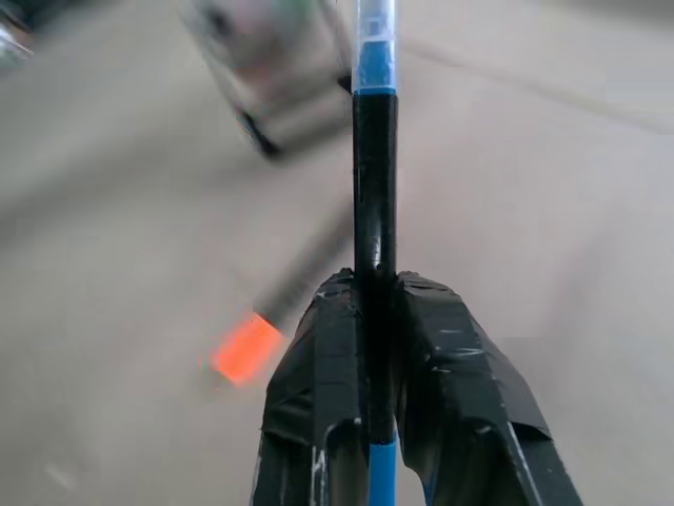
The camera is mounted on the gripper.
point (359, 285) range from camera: 9.0 cm.
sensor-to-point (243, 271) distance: 24.7 cm.
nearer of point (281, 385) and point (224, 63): Point (281, 385).
